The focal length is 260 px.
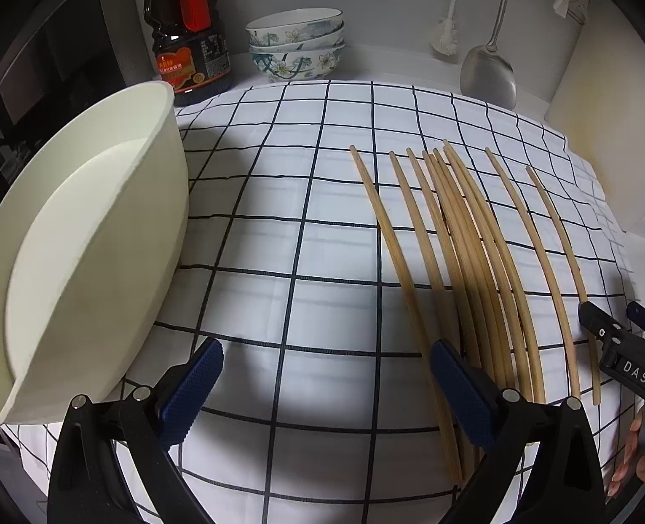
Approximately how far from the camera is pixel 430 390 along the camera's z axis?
0.110 meters

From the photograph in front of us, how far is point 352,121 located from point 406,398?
229mm

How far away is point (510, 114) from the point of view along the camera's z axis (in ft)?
0.713

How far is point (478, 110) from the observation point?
0.223 m

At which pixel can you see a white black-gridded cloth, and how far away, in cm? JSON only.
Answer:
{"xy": [285, 222], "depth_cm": 16.1}

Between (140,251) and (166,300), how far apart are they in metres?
0.052

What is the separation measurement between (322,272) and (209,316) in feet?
0.223

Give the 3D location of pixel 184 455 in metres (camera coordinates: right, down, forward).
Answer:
(-0.071, 0.097, 0.089)

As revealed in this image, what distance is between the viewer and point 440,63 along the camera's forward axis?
0.924 feet

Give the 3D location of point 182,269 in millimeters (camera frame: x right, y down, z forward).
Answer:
(-87, 4, 144)

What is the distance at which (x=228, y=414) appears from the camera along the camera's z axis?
0.104 meters

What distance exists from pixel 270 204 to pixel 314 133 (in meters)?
0.090

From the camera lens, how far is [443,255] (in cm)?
14.8

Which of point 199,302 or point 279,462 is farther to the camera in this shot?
point 199,302

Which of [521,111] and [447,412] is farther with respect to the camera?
[521,111]

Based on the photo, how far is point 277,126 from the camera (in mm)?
216

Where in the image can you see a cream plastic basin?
[95, 255]

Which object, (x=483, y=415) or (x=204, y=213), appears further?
(x=204, y=213)

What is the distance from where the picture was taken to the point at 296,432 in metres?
0.101
